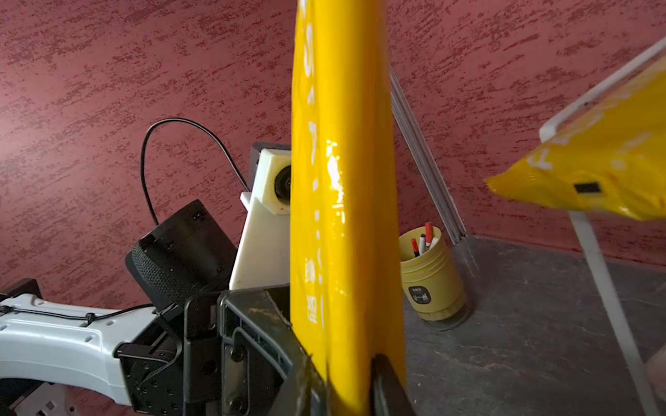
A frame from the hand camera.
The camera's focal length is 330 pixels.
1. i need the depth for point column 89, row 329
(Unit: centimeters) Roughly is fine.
29 cm from the camera.
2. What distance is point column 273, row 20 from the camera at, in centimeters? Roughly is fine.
Somewhere near 74 cm.
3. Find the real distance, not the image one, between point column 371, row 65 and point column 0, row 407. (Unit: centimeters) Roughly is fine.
48 cm or so.
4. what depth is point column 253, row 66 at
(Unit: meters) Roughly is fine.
Depth: 0.73 m.
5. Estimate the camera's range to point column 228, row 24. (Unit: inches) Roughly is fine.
Around 28 in.
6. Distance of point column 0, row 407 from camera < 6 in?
no
